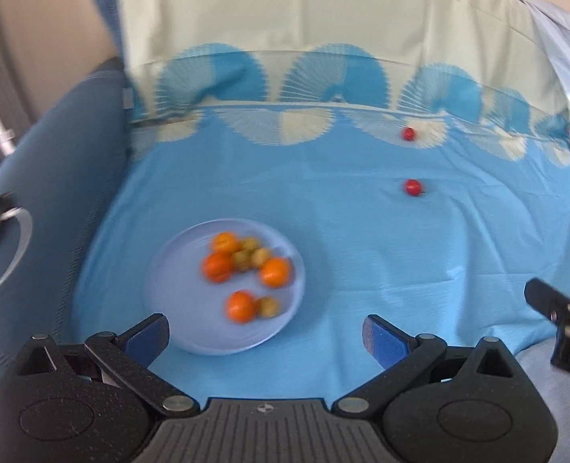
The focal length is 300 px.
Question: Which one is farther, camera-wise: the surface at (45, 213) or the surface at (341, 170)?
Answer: The surface at (341, 170)

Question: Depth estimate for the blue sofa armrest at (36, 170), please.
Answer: 31.3 cm

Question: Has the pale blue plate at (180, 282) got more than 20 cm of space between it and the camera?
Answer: Yes

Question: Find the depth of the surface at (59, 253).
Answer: 31.6 cm

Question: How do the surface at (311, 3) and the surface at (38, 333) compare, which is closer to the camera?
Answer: The surface at (38, 333)

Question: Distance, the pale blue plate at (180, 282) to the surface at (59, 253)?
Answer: 17.8 cm

